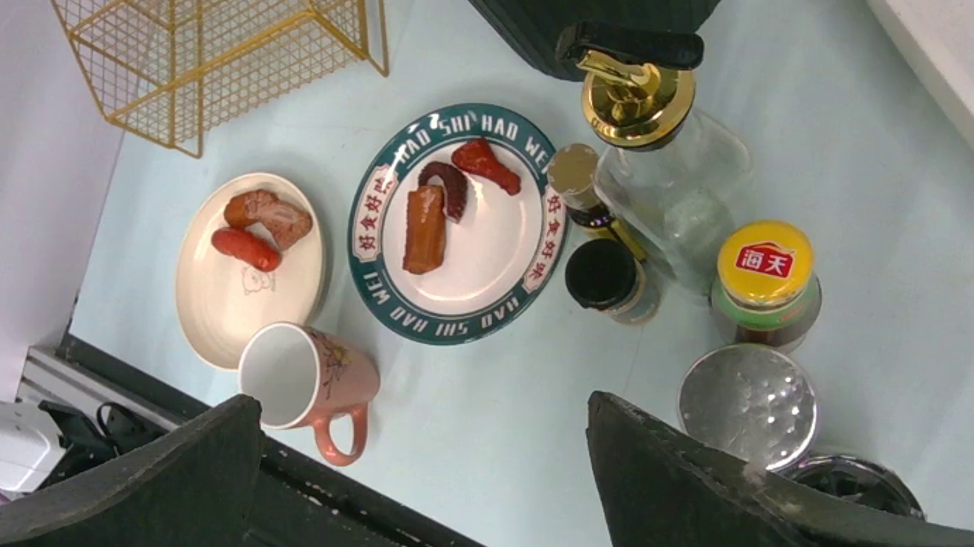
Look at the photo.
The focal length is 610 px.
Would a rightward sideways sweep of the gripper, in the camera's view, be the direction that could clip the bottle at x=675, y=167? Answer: Yes.
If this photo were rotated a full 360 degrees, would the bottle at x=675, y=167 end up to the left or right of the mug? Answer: Right.
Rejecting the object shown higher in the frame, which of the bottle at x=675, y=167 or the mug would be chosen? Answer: The mug.
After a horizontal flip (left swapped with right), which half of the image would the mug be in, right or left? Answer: Right.
